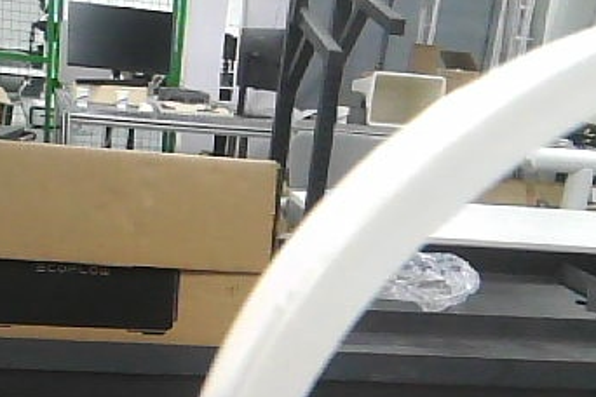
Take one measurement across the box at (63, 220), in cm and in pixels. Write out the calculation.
Actual span: about 21.3 cm
Opposite edges: (58, 338), (67, 147)
Span in the image = sqrt((67 - 58)^2 + (338 - 147)^2) = 191 px
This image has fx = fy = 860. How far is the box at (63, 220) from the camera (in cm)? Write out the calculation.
Distance = focal length * actual span / span in the image = 860 * 21.3 / 191 = 95.9 cm
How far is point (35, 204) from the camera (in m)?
0.921
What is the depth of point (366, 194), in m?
0.084
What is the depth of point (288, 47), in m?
1.858
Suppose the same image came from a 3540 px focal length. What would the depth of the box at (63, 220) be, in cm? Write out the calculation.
Distance = focal length * actual span / span in the image = 3540 * 21.3 / 191 = 394.8 cm
